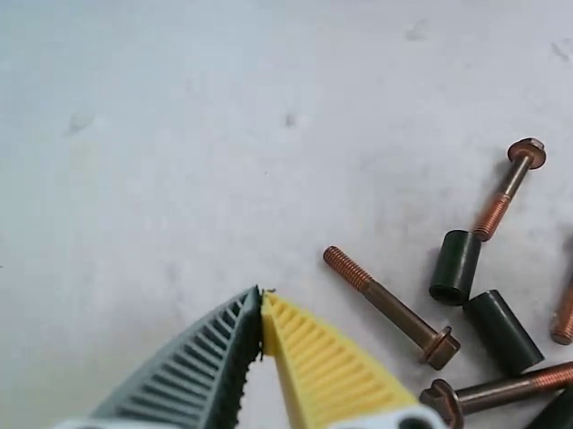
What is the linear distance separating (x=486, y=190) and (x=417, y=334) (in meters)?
0.104

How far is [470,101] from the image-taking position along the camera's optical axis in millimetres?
282

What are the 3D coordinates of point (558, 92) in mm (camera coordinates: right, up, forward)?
(187, 84, 282)

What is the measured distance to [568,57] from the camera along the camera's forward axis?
11.95 inches

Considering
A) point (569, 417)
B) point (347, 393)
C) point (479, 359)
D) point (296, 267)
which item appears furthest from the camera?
point (296, 267)

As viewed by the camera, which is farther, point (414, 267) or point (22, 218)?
point (22, 218)

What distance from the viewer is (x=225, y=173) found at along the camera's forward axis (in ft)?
0.857

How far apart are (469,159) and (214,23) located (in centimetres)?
25.1

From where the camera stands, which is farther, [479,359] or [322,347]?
[479,359]

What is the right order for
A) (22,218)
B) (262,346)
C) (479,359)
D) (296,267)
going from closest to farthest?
(262,346) < (479,359) < (296,267) < (22,218)

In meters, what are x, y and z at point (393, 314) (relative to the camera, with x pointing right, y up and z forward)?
(0.050, -0.047, 0.192)

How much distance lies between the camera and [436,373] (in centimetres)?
18.2

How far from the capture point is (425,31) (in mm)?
339

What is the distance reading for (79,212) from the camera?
0.835 ft

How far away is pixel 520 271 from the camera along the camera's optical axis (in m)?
0.206

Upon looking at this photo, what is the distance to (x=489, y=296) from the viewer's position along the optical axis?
188mm

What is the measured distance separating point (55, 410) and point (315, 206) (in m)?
0.165

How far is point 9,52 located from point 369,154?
0.337 metres

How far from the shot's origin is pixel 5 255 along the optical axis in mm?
241

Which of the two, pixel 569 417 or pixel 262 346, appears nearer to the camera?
pixel 262 346

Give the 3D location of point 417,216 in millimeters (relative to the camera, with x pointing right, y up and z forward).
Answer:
(74, -1, 230)

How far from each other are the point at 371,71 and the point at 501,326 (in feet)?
0.681

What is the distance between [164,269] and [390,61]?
22.8 centimetres
